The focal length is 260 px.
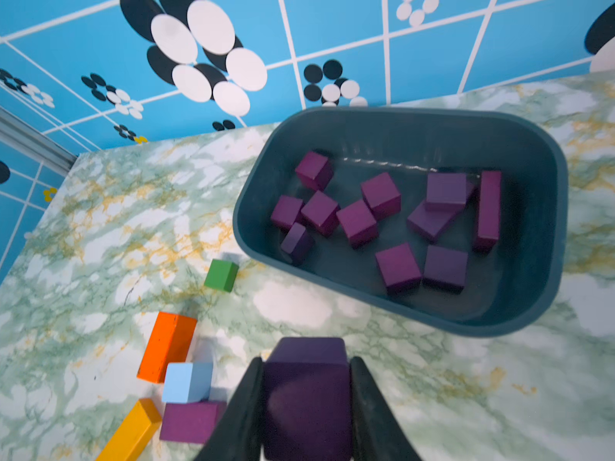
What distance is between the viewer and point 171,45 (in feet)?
1.038

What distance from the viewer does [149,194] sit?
0.399m

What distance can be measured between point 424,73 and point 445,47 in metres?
0.031

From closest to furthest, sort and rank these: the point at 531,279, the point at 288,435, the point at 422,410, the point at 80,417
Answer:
the point at 288,435 → the point at 531,279 → the point at 422,410 → the point at 80,417

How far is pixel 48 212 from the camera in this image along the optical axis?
471 millimetres

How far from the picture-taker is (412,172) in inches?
10.83

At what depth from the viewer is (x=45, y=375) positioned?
314 millimetres

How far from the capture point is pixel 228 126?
41.4 cm

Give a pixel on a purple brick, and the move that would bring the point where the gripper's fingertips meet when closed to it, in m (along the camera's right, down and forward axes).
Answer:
(306, 403), offset (0.002, 0.000, -0.018)

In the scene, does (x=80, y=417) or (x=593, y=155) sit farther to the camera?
(x=80, y=417)

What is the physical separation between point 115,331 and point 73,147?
43.5cm

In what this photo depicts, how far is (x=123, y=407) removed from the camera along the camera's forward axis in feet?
0.879

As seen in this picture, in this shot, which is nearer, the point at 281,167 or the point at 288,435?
the point at 288,435

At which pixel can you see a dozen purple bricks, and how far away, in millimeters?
(356, 221), 243 millimeters

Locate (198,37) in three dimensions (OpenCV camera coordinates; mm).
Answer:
(-133, -220, 304)

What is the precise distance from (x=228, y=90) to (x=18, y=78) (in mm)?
352

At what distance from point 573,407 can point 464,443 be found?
7.3 cm

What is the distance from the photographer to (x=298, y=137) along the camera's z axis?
29.2 centimetres

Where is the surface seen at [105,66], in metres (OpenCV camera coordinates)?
(-0.289, -0.219, 0.353)

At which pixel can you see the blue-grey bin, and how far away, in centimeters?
[529, 279], 17.5 centimeters
